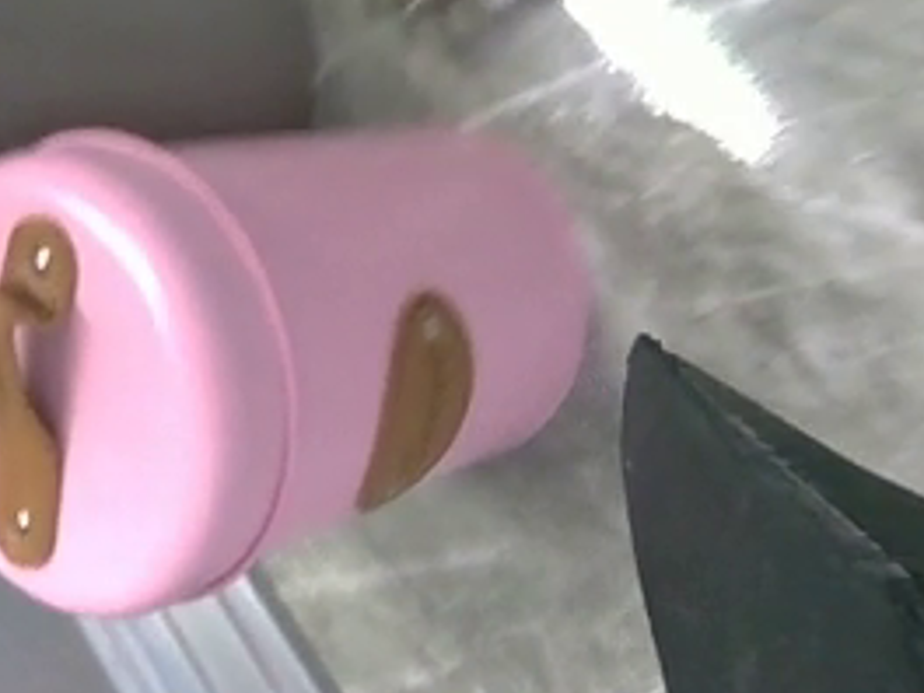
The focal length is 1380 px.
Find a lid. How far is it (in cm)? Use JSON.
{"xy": [92, 334], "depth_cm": 28.8}
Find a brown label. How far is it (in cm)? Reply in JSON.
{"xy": [432, 362], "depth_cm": 33.0}
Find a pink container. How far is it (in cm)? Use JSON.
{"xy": [183, 355], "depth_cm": 27.5}
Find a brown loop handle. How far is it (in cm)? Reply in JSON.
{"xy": [36, 292], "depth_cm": 29.3}
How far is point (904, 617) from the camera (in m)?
0.08
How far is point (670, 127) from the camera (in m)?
0.38
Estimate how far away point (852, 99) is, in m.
0.35
